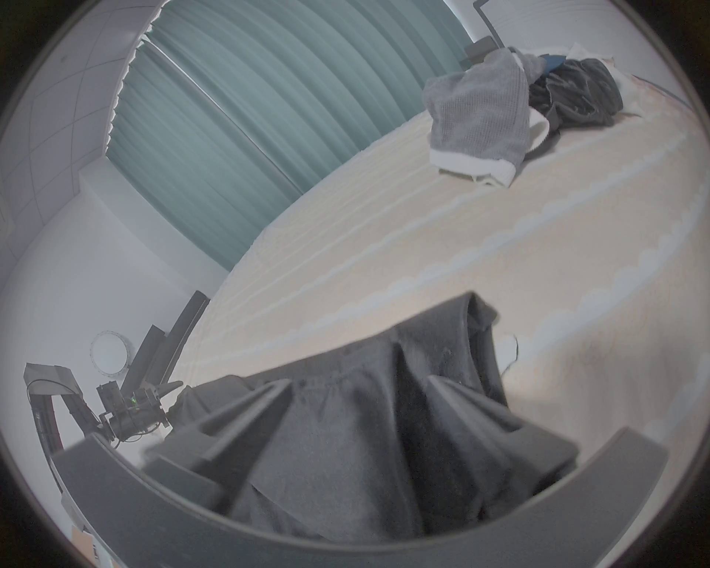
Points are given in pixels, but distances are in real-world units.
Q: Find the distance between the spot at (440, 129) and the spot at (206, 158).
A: 2.021 metres.
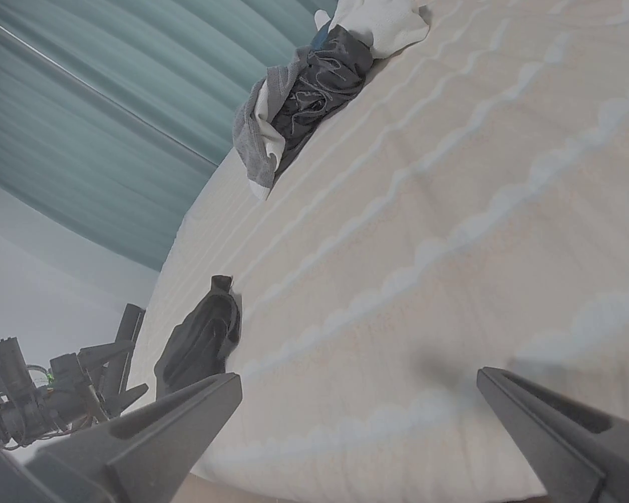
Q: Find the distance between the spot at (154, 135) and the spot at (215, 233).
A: 1.550 metres.
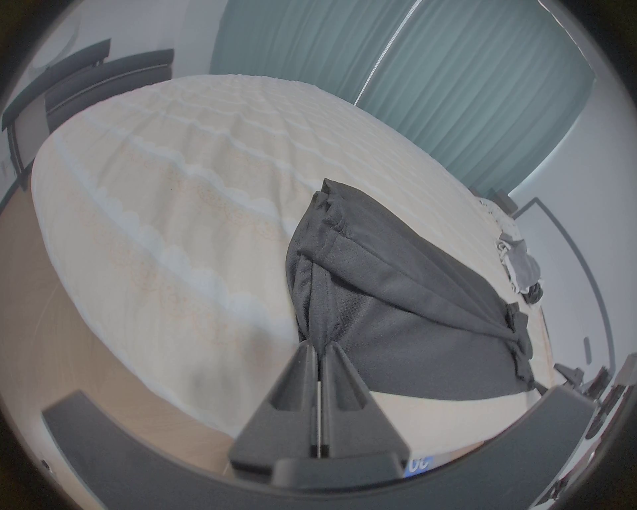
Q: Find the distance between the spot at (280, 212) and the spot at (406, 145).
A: 0.876 metres.
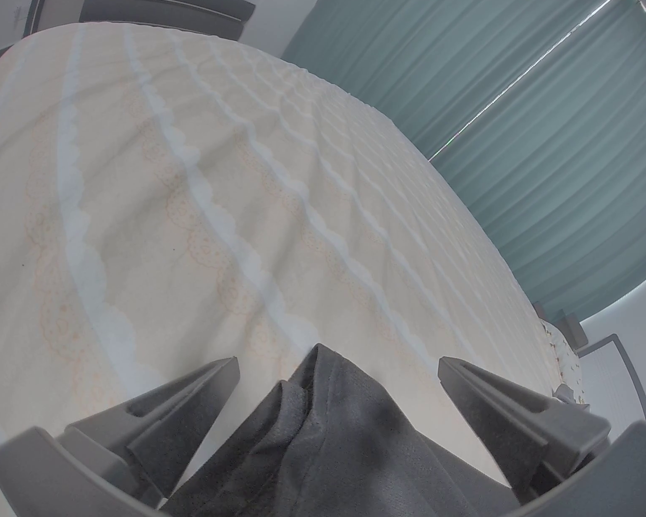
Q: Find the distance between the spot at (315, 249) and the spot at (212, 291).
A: 0.080 metres.
